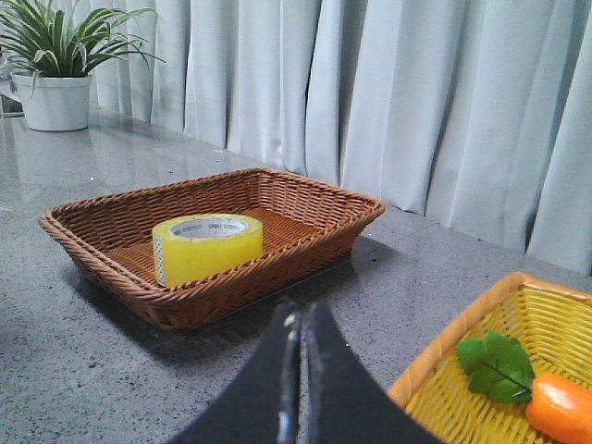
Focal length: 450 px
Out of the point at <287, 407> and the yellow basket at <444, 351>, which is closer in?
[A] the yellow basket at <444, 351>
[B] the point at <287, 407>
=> B
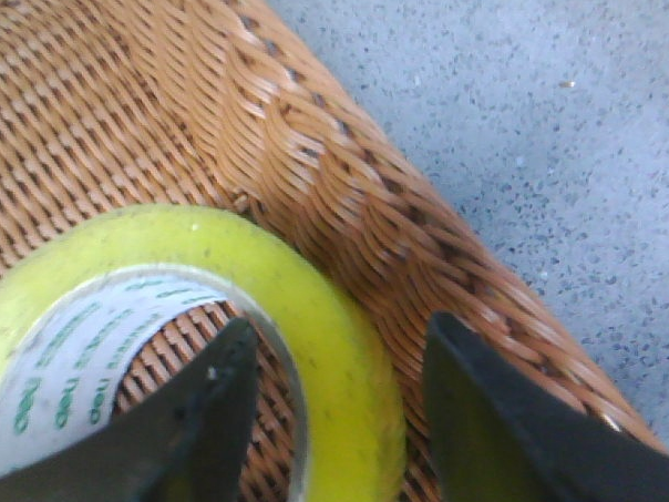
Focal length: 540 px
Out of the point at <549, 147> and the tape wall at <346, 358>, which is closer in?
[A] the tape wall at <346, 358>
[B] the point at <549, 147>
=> A
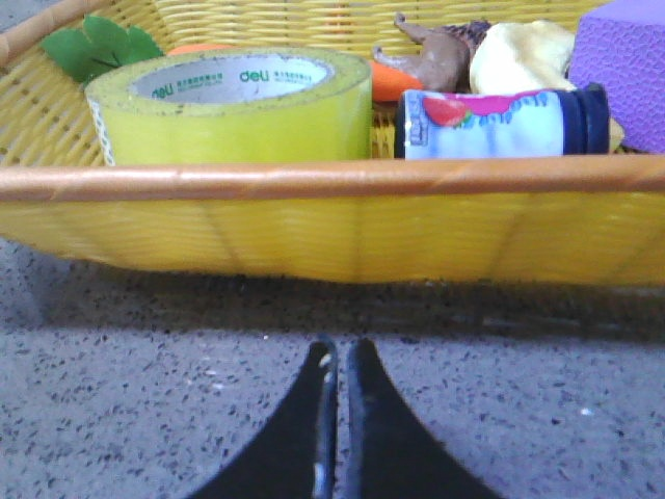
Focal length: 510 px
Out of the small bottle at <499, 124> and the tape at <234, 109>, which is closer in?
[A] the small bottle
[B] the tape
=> B
